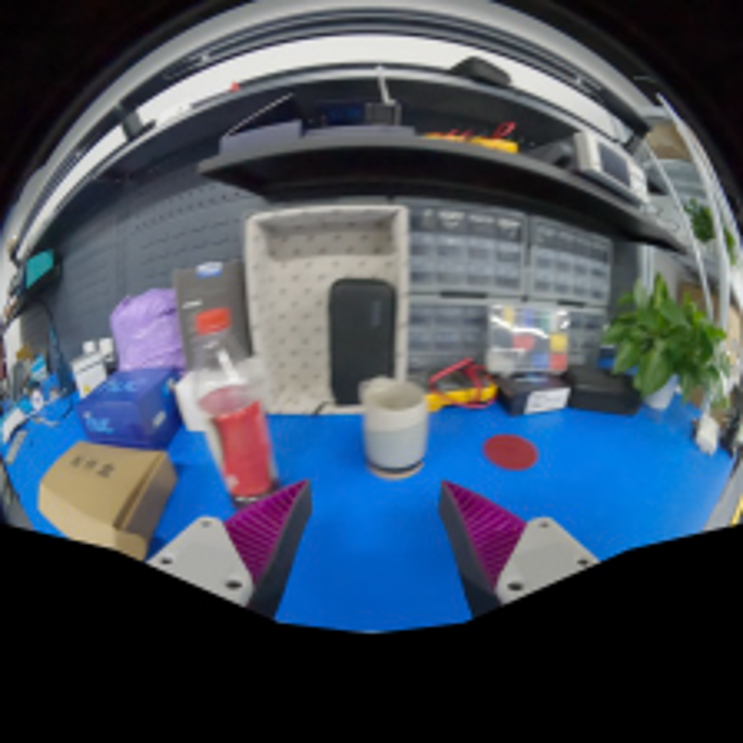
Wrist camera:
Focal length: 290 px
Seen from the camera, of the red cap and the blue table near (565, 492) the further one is the blue table.
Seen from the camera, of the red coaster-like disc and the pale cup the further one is the red coaster-like disc.
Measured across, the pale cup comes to 0.07 metres.
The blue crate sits 0.34 metres from the camera.
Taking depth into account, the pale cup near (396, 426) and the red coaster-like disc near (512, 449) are 0.21 metres apart.
